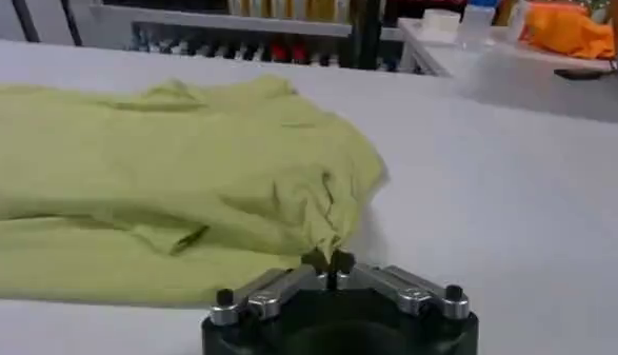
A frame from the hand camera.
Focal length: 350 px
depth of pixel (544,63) 74.0 cm
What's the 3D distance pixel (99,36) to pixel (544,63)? 145.5 cm
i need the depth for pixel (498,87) 57.6 cm
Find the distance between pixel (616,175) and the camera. 35.4 cm
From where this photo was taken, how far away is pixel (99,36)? 133.3 cm
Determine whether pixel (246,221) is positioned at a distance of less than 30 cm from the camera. yes
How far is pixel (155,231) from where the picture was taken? 24.3 cm
